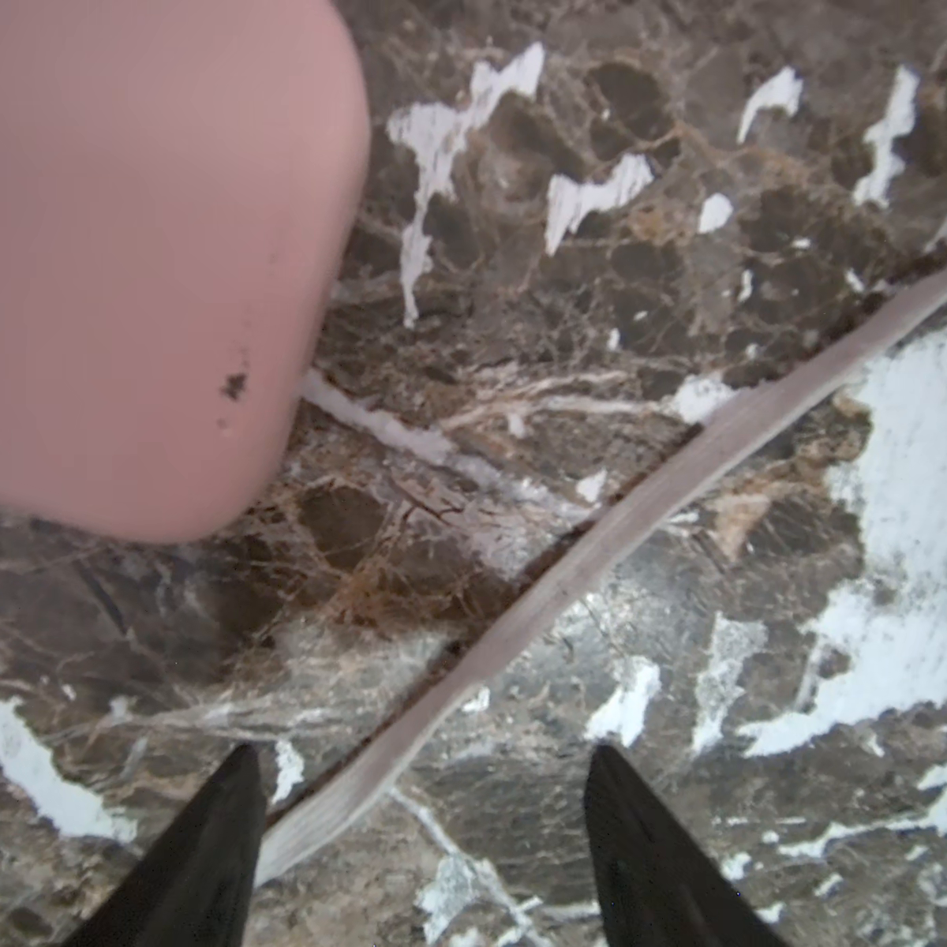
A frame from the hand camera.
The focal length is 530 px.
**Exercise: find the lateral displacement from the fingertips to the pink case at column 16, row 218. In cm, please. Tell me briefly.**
4.3 cm left.

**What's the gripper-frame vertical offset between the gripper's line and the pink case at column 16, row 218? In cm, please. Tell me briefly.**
8.5 cm up relative to the gripper axis.

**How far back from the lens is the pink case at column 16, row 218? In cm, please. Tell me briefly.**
Looks like 5.8 cm.

